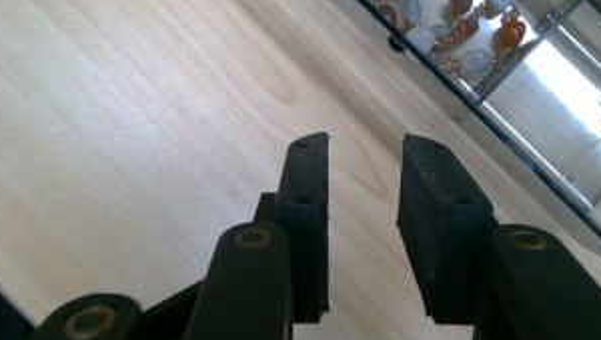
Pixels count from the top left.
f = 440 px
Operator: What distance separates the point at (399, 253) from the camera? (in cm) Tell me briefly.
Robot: The point at (399, 253) has a depth from the camera of 16.1 centimetres.
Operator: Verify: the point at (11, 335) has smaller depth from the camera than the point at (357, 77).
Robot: no
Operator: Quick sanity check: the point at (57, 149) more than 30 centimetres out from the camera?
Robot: no
